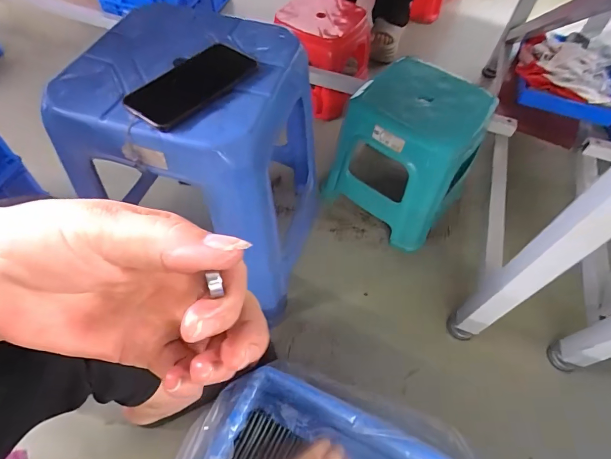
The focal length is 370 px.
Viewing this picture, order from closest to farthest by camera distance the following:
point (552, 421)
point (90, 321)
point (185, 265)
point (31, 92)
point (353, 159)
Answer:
point (185, 265)
point (90, 321)
point (552, 421)
point (353, 159)
point (31, 92)

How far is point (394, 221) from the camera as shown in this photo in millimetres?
786

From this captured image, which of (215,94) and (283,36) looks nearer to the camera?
(215,94)

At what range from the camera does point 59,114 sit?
1.409 feet

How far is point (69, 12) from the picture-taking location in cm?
109.4

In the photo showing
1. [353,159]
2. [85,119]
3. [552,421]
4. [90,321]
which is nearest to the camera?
[90,321]

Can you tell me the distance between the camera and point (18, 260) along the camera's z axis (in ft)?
0.486

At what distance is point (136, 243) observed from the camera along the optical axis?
5.70 inches

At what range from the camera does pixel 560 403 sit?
2.175 feet

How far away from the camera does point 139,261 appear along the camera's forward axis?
14.8 cm

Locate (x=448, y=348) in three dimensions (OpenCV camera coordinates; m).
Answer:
(0.282, 0.235, 0.723)

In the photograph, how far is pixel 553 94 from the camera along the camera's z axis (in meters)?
0.857

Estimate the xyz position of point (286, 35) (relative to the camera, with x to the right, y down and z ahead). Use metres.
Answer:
(-0.028, -0.281, 0.530)

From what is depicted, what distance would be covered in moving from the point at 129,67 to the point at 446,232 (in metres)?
0.704

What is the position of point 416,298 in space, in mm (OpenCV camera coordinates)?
(236, 146, 772)

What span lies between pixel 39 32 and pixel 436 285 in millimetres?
1386

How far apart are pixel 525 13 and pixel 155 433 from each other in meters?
1.312

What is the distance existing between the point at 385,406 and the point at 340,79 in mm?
748

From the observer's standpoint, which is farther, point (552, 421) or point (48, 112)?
point (552, 421)

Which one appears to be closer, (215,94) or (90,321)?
(90,321)

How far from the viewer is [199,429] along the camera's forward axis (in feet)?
1.779

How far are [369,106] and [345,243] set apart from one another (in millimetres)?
311

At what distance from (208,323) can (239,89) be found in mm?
381
